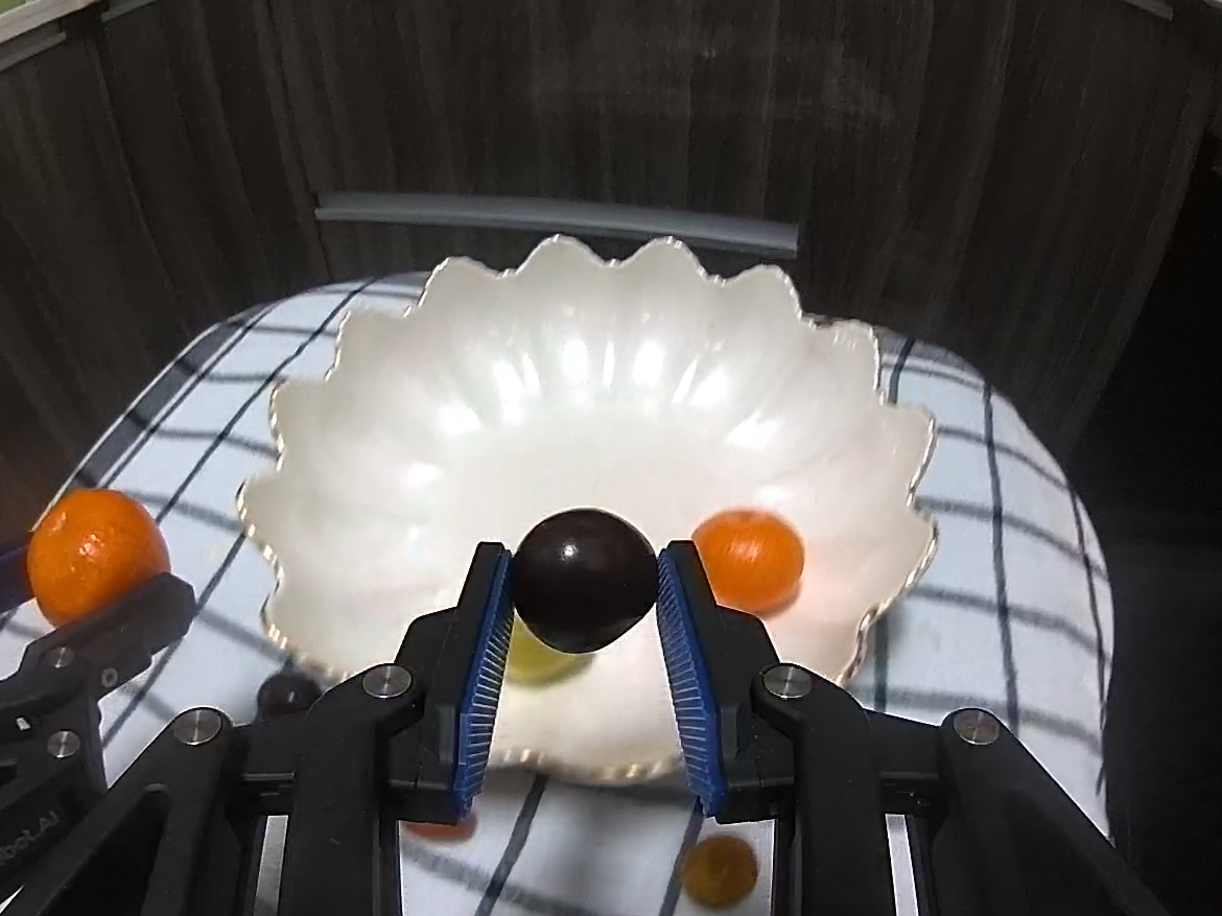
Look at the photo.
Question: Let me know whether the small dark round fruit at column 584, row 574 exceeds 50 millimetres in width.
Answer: no

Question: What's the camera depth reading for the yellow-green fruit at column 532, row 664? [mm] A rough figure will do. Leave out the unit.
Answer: 217

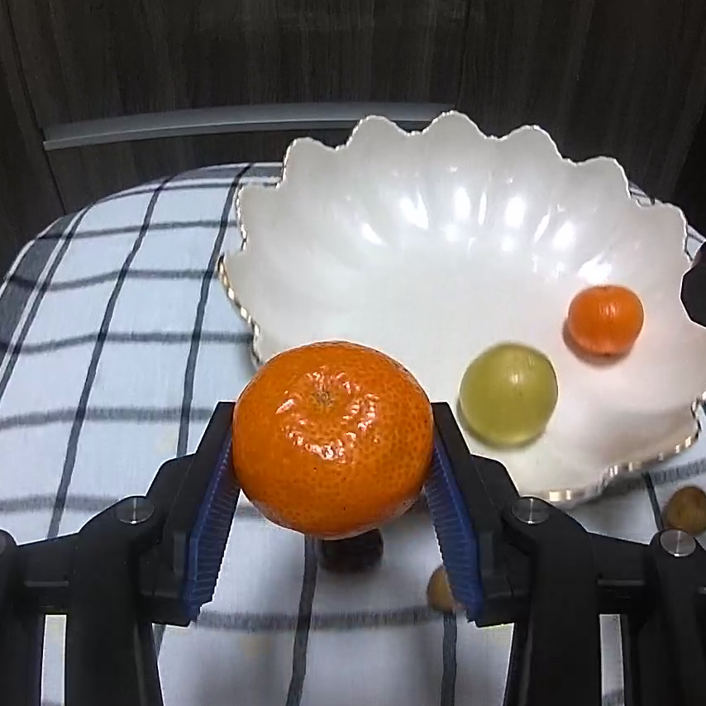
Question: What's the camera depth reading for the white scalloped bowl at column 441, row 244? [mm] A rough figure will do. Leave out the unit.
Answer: 346

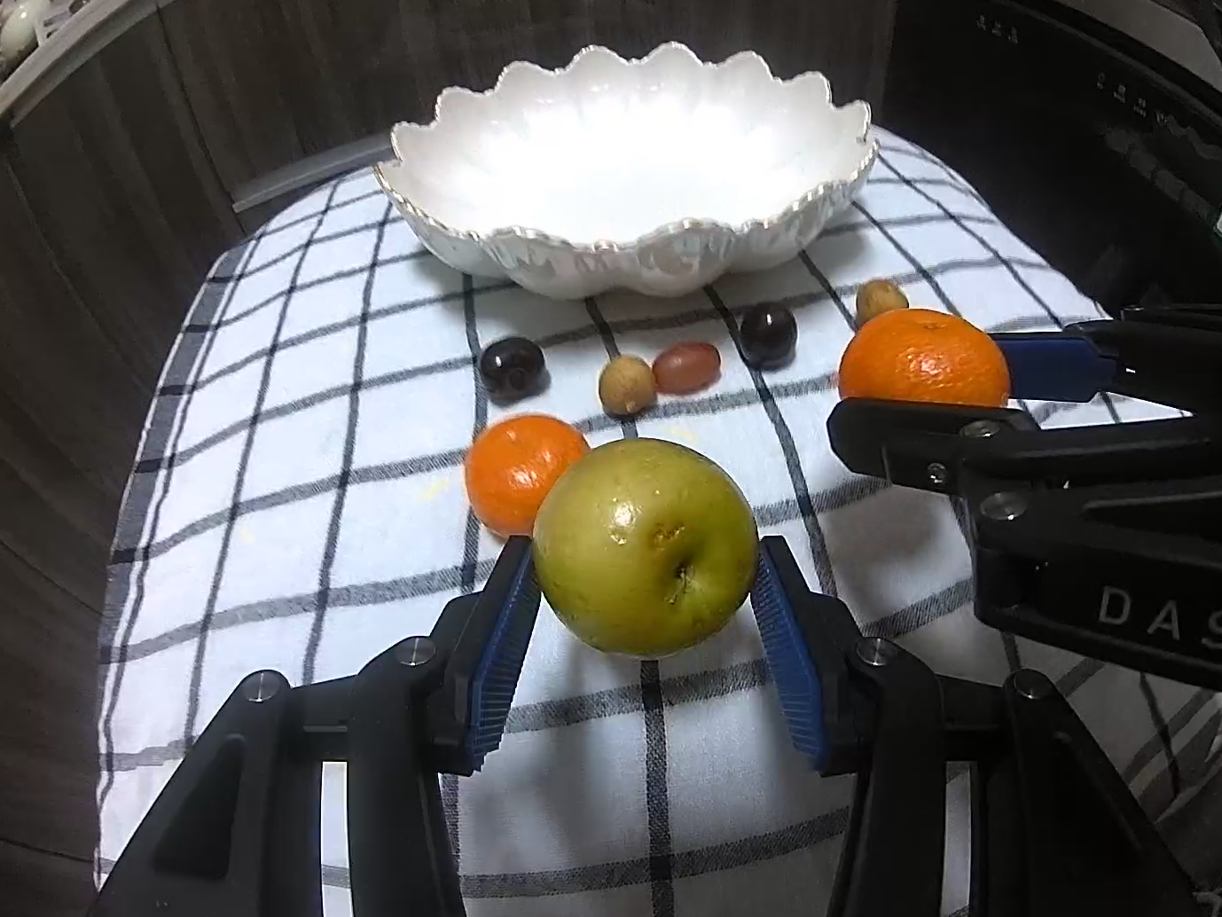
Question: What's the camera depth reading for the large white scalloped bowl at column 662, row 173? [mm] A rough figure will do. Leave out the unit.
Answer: 341

